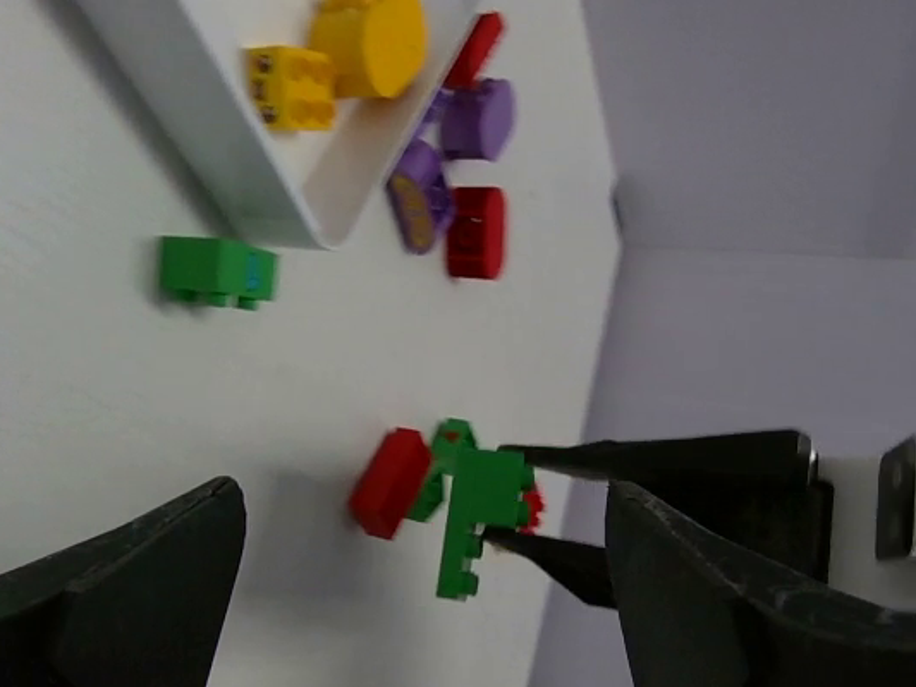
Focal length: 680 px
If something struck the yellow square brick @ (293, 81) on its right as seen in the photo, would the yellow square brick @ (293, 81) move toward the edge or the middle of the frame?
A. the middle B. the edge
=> B
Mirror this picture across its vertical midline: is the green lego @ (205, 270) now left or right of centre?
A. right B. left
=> A
